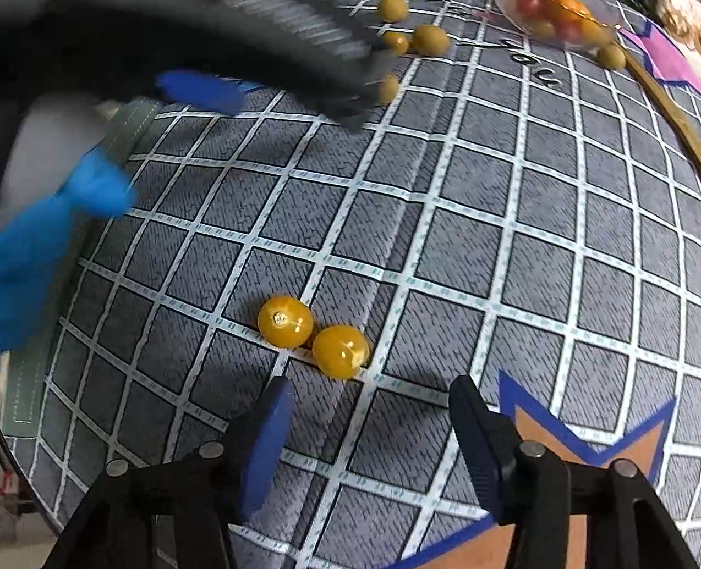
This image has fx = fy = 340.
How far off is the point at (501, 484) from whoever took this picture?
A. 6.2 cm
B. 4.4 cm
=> A
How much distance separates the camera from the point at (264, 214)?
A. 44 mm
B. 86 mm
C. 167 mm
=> C
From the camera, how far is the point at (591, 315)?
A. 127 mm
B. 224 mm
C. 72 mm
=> A
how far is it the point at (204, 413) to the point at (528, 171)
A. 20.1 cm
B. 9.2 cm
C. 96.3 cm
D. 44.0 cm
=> A
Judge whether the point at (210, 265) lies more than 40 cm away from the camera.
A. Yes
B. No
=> B
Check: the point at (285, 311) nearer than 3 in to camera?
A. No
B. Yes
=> A
